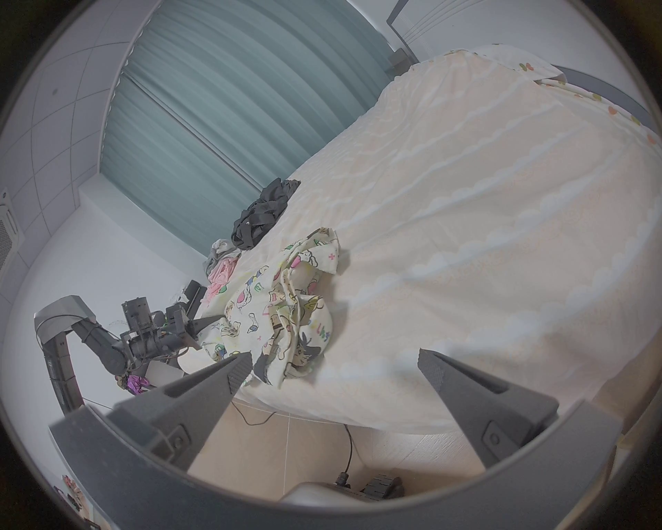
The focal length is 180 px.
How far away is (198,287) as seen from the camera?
89.05 inches

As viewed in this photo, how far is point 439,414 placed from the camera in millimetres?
103

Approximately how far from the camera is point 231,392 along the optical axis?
2.63 inches

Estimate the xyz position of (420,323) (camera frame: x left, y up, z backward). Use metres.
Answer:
(-0.072, -0.046, -0.130)

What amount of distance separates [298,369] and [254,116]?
182.3cm

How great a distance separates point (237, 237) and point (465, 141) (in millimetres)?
801

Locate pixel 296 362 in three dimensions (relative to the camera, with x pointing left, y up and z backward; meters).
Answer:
(0.038, -0.106, -0.179)

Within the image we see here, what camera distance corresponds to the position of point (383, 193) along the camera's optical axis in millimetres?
272

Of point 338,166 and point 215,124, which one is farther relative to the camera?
point 215,124

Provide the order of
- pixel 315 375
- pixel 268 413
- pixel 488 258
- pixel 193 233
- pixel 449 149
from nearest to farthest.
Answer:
1. pixel 488 258
2. pixel 315 375
3. pixel 449 149
4. pixel 268 413
5. pixel 193 233

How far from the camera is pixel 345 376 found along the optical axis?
154 millimetres

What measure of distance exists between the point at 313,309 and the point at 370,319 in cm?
6.2

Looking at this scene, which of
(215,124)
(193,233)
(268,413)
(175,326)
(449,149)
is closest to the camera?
(449,149)

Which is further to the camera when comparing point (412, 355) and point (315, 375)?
point (315, 375)

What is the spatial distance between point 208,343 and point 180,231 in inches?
108.67

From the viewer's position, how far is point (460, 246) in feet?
0.446

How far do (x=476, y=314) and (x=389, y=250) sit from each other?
11.2 centimetres

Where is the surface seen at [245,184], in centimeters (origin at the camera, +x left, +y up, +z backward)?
(88.5, 84.1, -165.5)

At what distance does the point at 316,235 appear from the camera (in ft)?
0.818

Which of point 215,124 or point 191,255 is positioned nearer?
point 215,124

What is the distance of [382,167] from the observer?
323 millimetres

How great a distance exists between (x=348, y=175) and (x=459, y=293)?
1.296ft

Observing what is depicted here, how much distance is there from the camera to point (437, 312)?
4.88 inches
